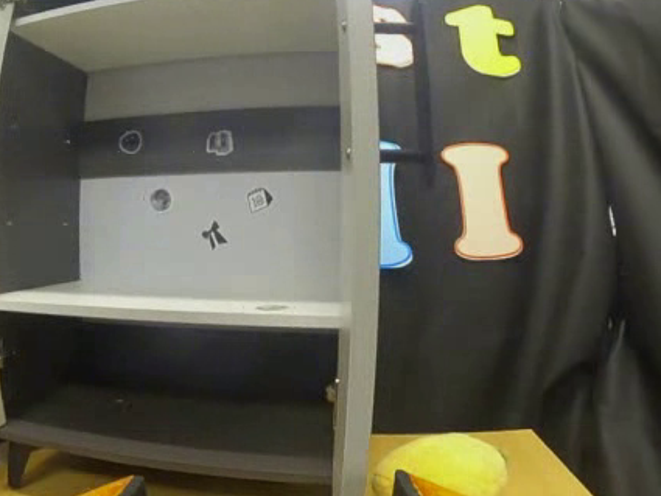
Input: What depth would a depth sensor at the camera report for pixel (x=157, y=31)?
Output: 24 in
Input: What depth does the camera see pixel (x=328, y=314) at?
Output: 21 in
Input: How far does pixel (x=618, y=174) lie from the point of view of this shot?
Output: 40 in
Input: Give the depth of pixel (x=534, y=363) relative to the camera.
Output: 42 in
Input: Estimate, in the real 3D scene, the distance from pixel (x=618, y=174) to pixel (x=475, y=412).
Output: 28 in
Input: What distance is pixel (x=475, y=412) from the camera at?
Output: 42 in
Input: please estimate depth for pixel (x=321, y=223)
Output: 31 in
